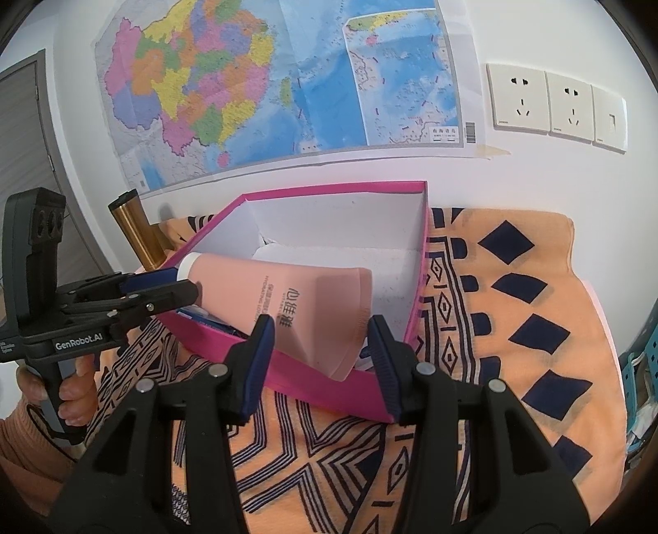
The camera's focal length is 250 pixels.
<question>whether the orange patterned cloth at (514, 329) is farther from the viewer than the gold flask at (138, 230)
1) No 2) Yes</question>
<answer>1) No</answer>
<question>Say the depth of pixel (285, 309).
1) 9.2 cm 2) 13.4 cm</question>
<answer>2) 13.4 cm</answer>
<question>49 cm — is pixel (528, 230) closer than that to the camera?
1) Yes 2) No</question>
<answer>1) Yes</answer>
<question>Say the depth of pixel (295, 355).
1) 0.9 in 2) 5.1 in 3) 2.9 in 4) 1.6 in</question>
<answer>2) 5.1 in</answer>
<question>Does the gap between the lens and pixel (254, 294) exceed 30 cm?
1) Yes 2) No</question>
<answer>2) No</answer>
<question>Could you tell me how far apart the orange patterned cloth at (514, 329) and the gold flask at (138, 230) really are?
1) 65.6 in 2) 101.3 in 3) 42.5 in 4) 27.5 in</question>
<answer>4) 27.5 in</answer>
